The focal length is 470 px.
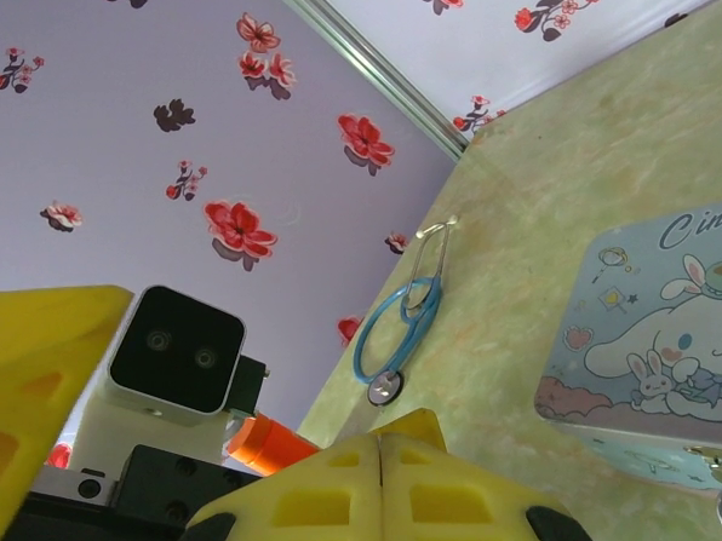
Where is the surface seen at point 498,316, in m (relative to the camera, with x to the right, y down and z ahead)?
(0.133, 0.045, 0.454)

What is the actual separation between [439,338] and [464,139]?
0.51m

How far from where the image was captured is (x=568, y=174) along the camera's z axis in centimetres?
50.7

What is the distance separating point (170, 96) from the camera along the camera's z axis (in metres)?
0.70

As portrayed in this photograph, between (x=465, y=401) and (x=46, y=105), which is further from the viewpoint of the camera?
(x=46, y=105)

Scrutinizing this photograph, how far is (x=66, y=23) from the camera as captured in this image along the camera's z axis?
2.140 ft

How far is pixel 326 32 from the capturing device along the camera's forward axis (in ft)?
2.65

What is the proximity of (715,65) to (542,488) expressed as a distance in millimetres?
408

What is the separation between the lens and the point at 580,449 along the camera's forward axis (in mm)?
296

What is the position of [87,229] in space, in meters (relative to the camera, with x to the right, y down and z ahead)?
(-0.369, -0.056, 0.641)

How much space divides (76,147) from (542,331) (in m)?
0.63

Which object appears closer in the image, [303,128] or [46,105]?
[46,105]

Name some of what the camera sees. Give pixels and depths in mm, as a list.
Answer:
- stethoscope (399, 334): 592 mm
- tin (659, 334): 216 mm

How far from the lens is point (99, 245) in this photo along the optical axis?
2.118ft

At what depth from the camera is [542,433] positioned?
1.076 ft

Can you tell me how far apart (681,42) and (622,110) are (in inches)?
3.58

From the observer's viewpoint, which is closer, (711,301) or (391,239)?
(711,301)

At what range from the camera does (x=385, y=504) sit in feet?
0.21
